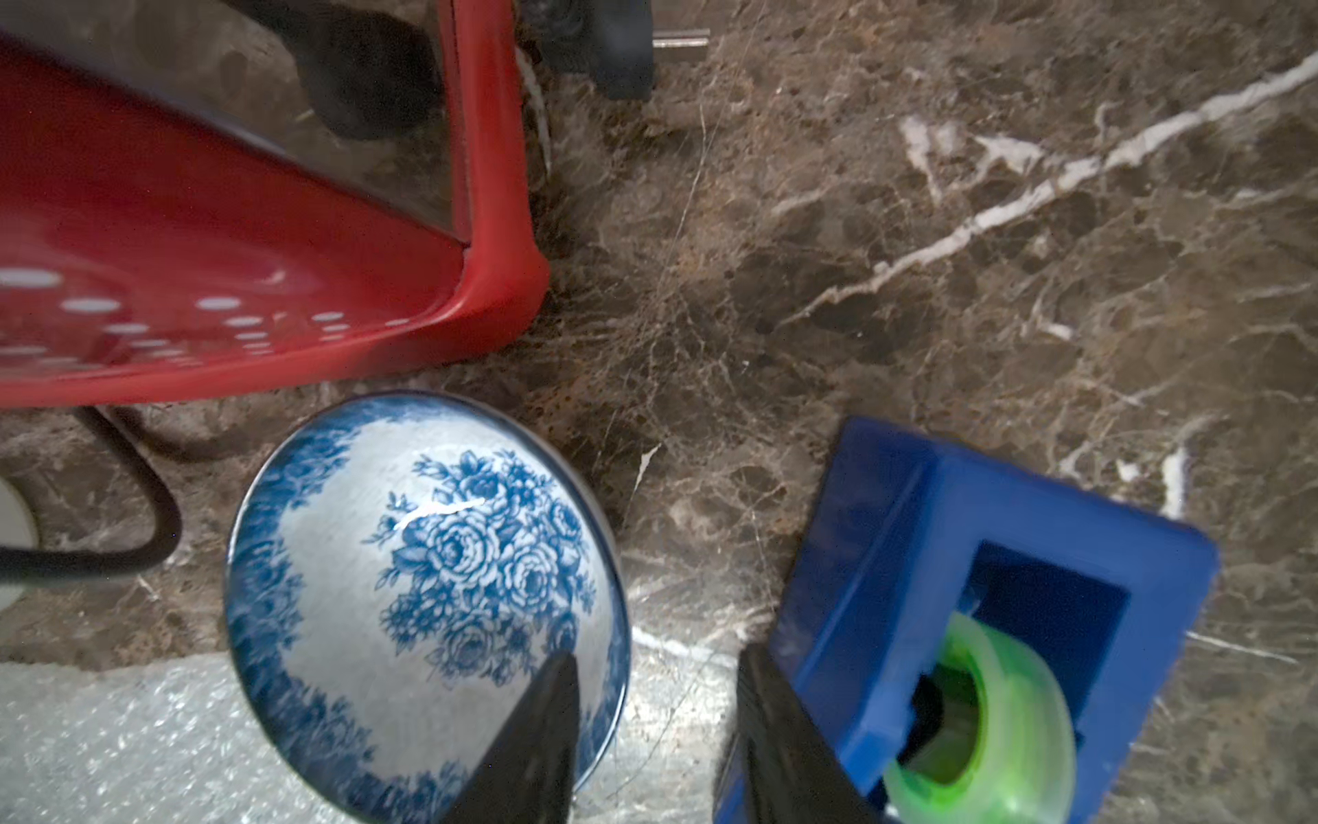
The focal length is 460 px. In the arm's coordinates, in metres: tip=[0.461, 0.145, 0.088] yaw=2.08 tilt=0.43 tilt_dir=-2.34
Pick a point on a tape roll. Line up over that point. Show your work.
Tape roll: pixel (1026, 713)
Where the gripper would land: (685, 546)
Error right in the image ~ 0.071 m
Error up in the image ~ -0.003 m
Image right, in the arm's axes = (cos(yaw), sin(yaw)) = (cos(2.08), sin(2.08)) = (-0.487, 0.873)
Image up, in the arm's axes = (-sin(yaw), cos(yaw)) = (-0.873, -0.487)
Move = error right * image right + error up * image up = 0.071 * (-0.487, 0.873) + (-0.003) * (-0.873, -0.487) = (-0.032, 0.063) m
New position = tip + move = (0.461, 0.145) + (-0.032, 0.063) = (0.429, 0.208) m
Length of the move = sqrt((-0.032)**2 + 0.063**2) = 0.071 m
Lined up already (within 0.02 m)? 0.071 >= 0.02, so no
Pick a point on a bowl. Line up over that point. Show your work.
Bowl: pixel (428, 593)
Where the gripper would land: (685, 546)
Error right in the image ~ -0.081 m
Error up in the image ~ -0.008 m
Image right, in the arm's axes = (cos(yaw), sin(yaw)) = (cos(2.08), sin(2.08)) = (-0.487, 0.873)
Image up, in the arm's axes = (-sin(yaw), cos(yaw)) = (-0.873, -0.487)
Move = error right * image right + error up * image up = -0.081 * (-0.487, 0.873) + (-0.008) * (-0.873, -0.487) = (0.046, -0.067) m
New position = tip + move = (0.461, 0.145) + (0.046, -0.067) = (0.507, 0.078) m
Length of the move = sqrt(0.046**2 + (-0.067)**2) = 0.081 m
Lined up already (within 0.02 m)? 0.081 >= 0.02, so no
